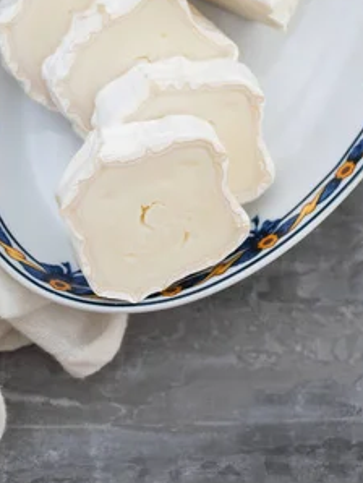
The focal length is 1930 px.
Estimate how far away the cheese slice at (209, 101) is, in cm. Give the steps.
Edge pixels: (102, 88), (273, 178)
Actual span ≈ 5.8 cm
Apparent span = √((273 − 102)² + (178 − 88)²) = 193 px
Depth = focal length × actual span / apparent span = 1930 × 5.8 / 193 = 58.0 cm
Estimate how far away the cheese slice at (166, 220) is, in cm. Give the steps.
Edge pixels: (62, 220), (227, 160)
Actual span ≈ 5.2 cm
Apparent span = √((227 − 62)² + (220 − 160)²) = 176 px
Depth = focal length × actual span / apparent span = 1930 × 5.2 / 176 = 57.0 cm
